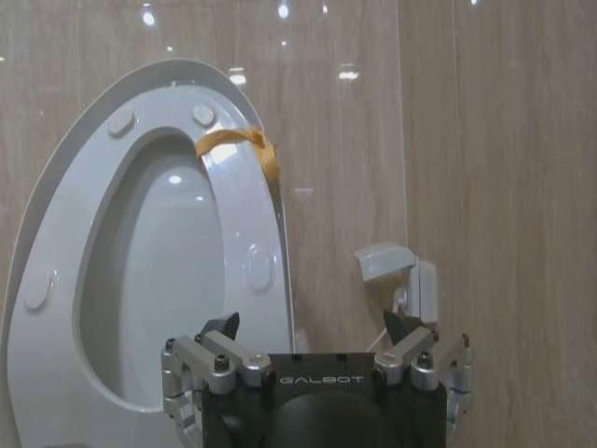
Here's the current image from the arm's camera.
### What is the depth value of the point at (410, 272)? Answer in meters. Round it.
Looks like 0.62 m.

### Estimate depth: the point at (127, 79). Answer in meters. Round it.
0.51 m, roughly.

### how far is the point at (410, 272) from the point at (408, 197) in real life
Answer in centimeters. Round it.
Approximately 14 cm.

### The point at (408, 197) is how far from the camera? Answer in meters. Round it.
Close to 0.70 m.

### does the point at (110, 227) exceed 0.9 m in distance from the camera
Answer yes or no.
No.

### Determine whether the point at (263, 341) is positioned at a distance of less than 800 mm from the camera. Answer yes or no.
Yes.

